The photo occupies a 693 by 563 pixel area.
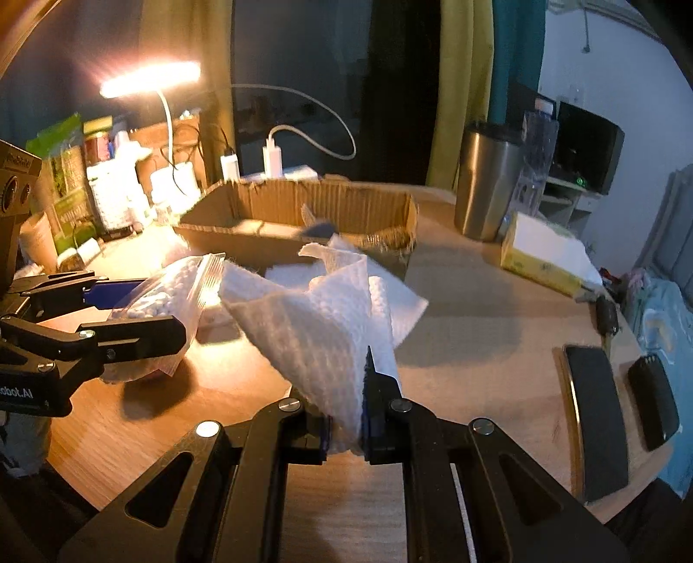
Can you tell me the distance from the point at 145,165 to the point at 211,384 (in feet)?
1.611

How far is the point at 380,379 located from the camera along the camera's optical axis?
0.096m

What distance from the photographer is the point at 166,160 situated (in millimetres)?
411

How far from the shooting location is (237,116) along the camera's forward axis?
1.683ft

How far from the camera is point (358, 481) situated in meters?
0.136

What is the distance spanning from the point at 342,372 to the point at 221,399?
154 millimetres

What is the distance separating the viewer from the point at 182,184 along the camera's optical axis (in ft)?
1.354

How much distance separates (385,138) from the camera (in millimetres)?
824

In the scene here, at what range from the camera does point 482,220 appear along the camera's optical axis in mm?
327

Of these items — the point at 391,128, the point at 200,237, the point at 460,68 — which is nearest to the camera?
the point at 200,237

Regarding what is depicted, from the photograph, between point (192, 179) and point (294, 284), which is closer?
point (294, 284)

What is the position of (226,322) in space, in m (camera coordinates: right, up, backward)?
(-0.110, -0.038, -0.234)

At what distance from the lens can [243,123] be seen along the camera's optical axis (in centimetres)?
54.7

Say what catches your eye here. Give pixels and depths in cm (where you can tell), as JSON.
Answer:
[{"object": "open cardboard box", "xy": [303, 204], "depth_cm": 33.5}, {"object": "steel tumbler", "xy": [490, 182], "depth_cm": 28.9}, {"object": "lamp", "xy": [152, 80]}, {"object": "crumpled white paper towel", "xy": [321, 312]}]

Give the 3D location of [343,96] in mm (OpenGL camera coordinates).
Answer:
(2, 584, -689)

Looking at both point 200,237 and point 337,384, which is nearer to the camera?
point 337,384

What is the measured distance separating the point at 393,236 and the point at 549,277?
0.213 metres

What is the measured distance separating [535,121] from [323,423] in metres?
0.462
